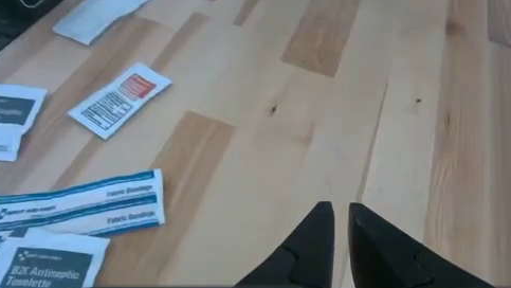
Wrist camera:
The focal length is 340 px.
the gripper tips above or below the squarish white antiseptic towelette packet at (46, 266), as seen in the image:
Above.
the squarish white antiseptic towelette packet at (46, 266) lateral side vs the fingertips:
Left.
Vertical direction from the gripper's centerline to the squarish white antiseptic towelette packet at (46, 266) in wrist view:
Down.
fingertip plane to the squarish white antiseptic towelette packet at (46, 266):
2 inches.
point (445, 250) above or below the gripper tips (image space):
Below.
